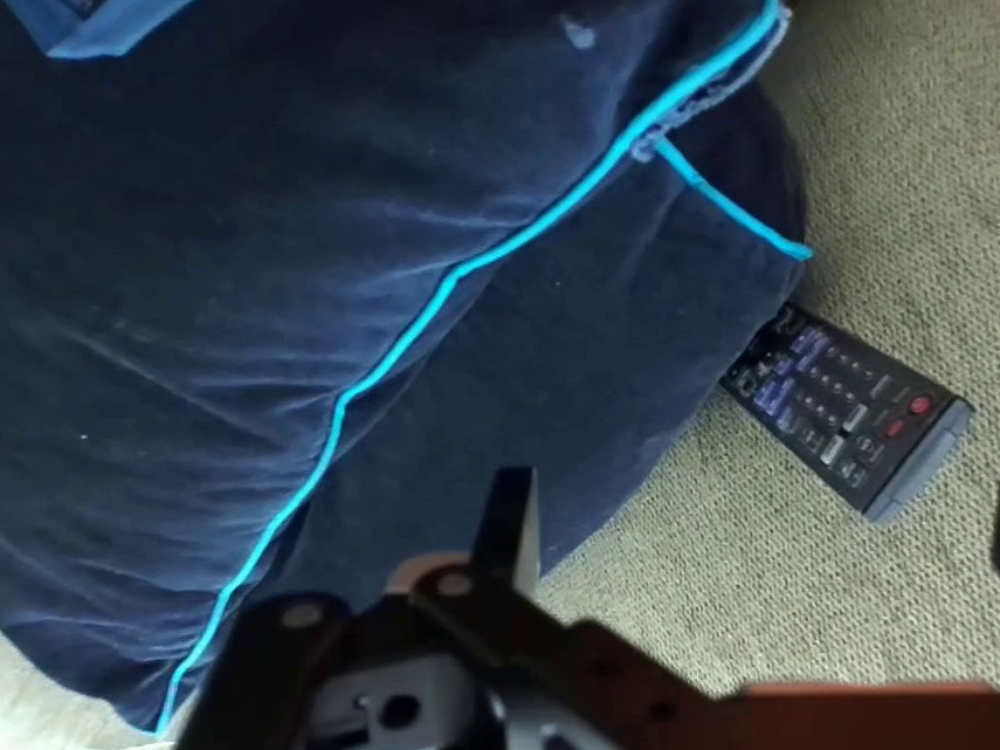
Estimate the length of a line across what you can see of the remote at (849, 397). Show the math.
Physical size ≈ 4.8 cm
Edges: (802, 459), (883, 355)
Size in pixels = sqrt((883 - 802)^2 + (459 - 355)^2) = 132 px
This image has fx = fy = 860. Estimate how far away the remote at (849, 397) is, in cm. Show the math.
Depth = focal length * physical size / size in pixels = 860 * 4.8 / 132 = 31.3 cm
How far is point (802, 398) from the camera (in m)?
0.333
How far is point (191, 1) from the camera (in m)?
0.218
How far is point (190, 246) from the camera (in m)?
0.237
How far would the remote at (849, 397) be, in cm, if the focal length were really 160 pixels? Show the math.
Depth = focal length * physical size / size in pixels = 160 * 4.8 / 132 = 5.8 cm
